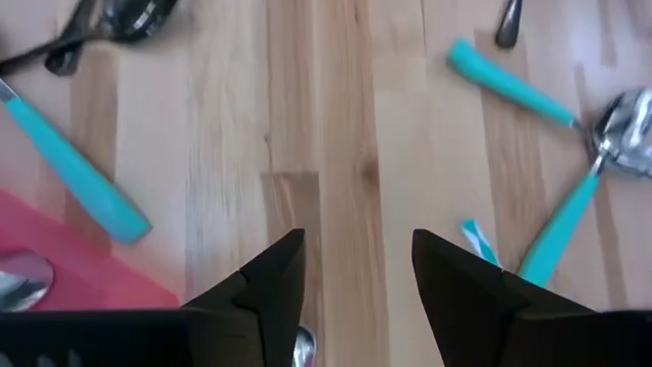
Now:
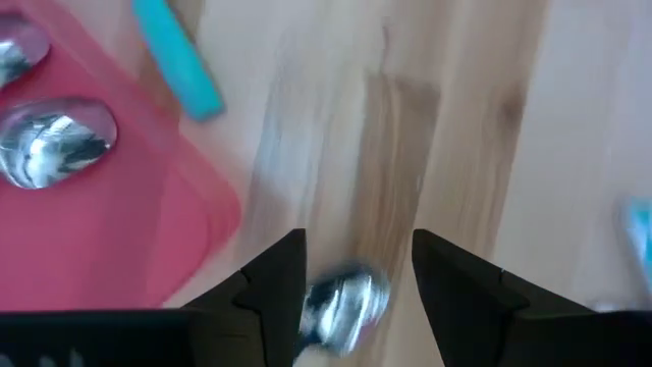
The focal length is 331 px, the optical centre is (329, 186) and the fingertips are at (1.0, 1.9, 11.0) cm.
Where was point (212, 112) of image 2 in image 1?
[142, 234]
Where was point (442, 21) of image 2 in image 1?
[305, 123]
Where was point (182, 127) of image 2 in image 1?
[115, 251]
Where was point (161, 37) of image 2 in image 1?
[79, 179]
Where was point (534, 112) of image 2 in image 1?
[386, 168]
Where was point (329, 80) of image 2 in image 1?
[232, 185]
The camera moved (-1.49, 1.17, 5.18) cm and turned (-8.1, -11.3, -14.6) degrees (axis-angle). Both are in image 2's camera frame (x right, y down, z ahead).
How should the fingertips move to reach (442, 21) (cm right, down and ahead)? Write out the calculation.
Same point in image 1: (305, 123)
Lens distortion: small
Without the rotation = (305, 123) rotated by (8.1, 11.3, 14.6) degrees = (394, 77)
Shift in y = 77 - 21 = 56 px
Pixels from centre = 77 - 186 = -109 px
Depth = (focal length * move down - pixels from centre * move ahead) / shift = (331 * 1.17 - (-109) * 5.18) / 56 = (387.27 - (-564.62)) / 56 = 951.89 / 56 = 17.0 cm
Right of the camera = (x - centre x) * depth / focal length = (442 - 329) * 17.0 / 331 = 5.8 cm
Down from the camera = (y - centre y) * depth / focal length = (21 - 186) * 17.0 / 331 = -8.5 cm
Offset = (right, down, depth) - fingertips = (5.8, -8.5, 17.0) - (1.0, 1.9, 11.0) = (4.8, -10.4, 6.0) cm
Between the fingers? no
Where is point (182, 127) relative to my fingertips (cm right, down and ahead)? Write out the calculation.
Same point in image 1: (115, 251)
Lens distortion: small
Without the rotation = (115, 251) rotated by (8.1, 11.3, 14.6) degrees = (196, 158)
Shift in y = 158 - 127 = 31 px
Pixels from centre = 158 - 186 = -28 px
Depth = (focal length * move down - pixels from centre * move ahead) / shift = (331 * 1.17 - (-28) * 5.18) / 31 = (387.27 - (-145.04)) / 31 = 532.31 / 31 = 17.2 cm
Right of the camera = (x - centre x) * depth / focal length = (182 - 329) * 17.2 / 331 = -7.6 cm
Down from the camera = (y - centre y) * depth / focal length = (127 - 186) * 17.2 / 331 = -3.1 cm
Offset = (right, down, depth) - fingertips = (-7.6, -3.1, 17.2) - (1.0, 1.9, 11.0) = (-8.6, -5.0, 6.2) cm
Between the fingers? no
